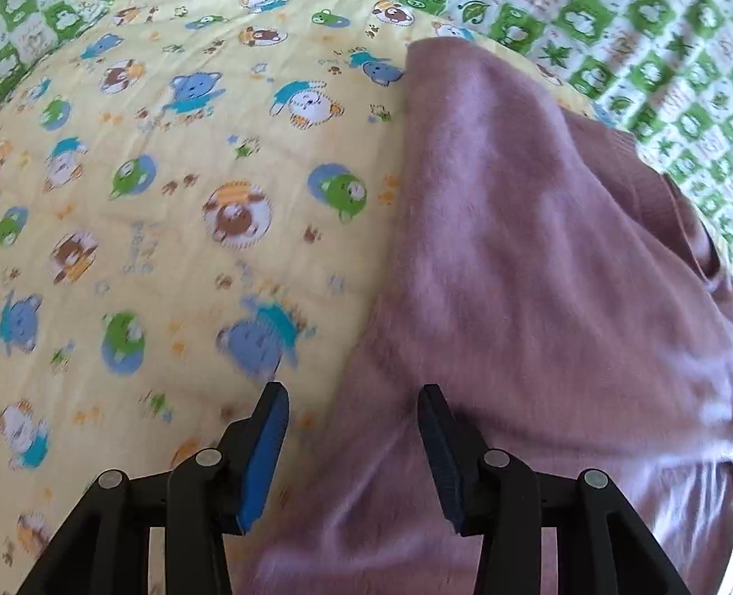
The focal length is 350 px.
the spot at (328, 490) depth (from camera)	4.7in
the fuzzy pink sweater at (545, 261) or the spot at (532, 31) in front	The fuzzy pink sweater at (545, 261)
distance camera to the yellow cartoon-print quilt at (133, 194)	5.7in
